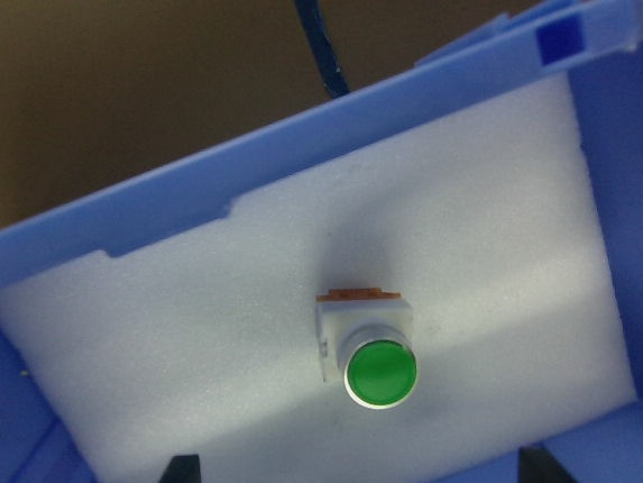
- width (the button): 2.8 centimeters
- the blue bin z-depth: 11.5 centimeters
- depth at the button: 20.5 centimeters
